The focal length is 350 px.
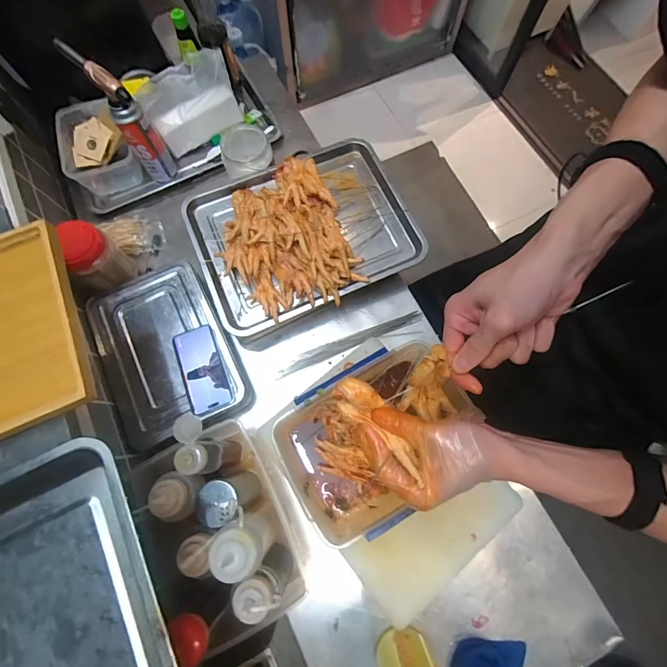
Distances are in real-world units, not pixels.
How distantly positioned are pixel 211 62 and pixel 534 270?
0.82m

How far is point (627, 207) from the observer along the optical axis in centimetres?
30.4

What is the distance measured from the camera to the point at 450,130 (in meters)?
1.75

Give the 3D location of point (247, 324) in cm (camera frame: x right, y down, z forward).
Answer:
(-16.5, -1.7, 67.1)

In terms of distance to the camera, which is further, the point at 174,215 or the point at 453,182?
the point at 453,182

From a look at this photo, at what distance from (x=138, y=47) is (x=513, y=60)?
6.250 ft

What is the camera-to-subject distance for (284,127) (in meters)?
0.85

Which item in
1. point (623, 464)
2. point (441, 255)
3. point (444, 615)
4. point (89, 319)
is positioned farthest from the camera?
point (441, 255)

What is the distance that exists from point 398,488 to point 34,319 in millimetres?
484

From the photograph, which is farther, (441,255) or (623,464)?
(441,255)

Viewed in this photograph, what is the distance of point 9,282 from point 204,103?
0.57m

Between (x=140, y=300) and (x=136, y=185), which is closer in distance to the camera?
(x=140, y=300)

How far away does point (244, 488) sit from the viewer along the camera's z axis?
0.60 m

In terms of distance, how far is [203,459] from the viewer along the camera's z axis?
50.2cm

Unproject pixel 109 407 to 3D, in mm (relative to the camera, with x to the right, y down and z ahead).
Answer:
(-389, 128, 610)

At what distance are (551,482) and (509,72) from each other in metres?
2.41

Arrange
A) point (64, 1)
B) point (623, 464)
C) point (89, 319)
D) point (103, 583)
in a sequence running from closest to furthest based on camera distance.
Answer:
1. point (623, 464)
2. point (103, 583)
3. point (89, 319)
4. point (64, 1)

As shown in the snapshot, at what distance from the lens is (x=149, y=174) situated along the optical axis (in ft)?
2.67

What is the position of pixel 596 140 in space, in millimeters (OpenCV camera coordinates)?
(1319, -969, 1761)

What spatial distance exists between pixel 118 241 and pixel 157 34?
574 mm

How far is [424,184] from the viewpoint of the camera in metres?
1.67

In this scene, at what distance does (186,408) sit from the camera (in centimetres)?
61.4

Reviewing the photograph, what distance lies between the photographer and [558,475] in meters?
0.33
